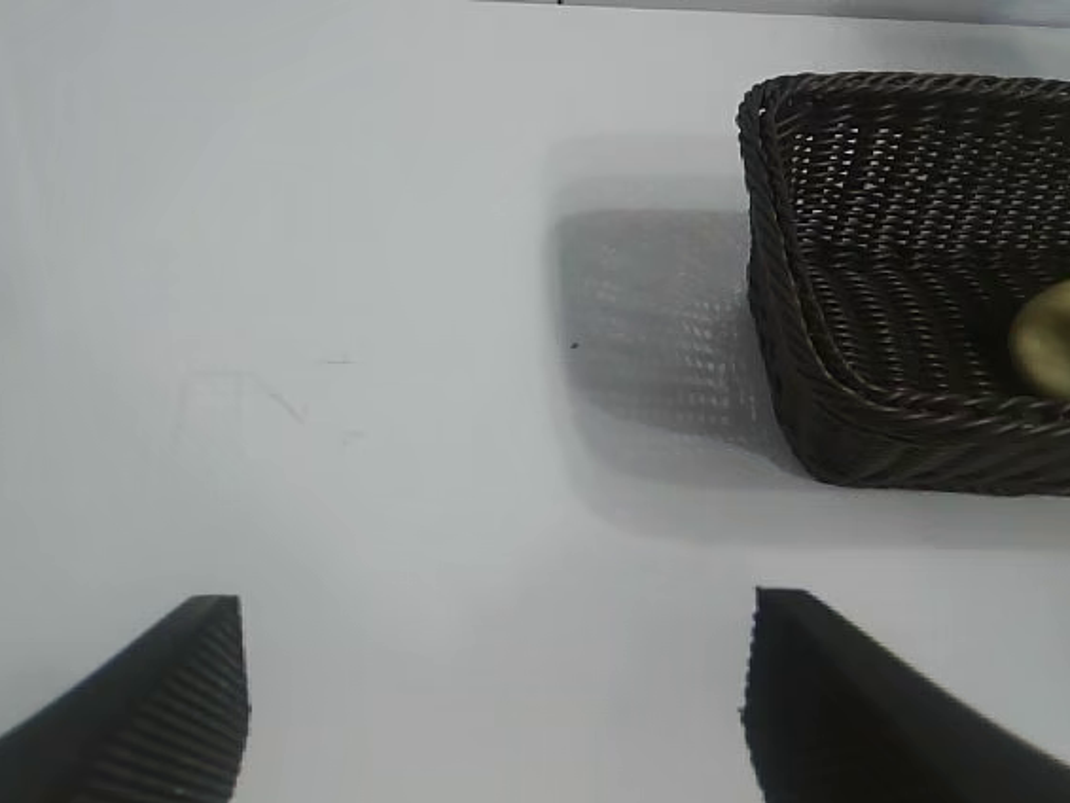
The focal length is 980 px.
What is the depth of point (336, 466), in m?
0.421
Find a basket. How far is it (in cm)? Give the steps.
Pixel: (921, 203)
Endpoints: (919, 74), (919, 487)
Size in the image = 487 - 74 = 413 px
Physical size ≈ 18.7 cm
Distance = focal length · physical size / size in the image = 980 · 18.7 / 413 = 44.4 cm
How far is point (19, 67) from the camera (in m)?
0.581
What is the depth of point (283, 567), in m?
0.389
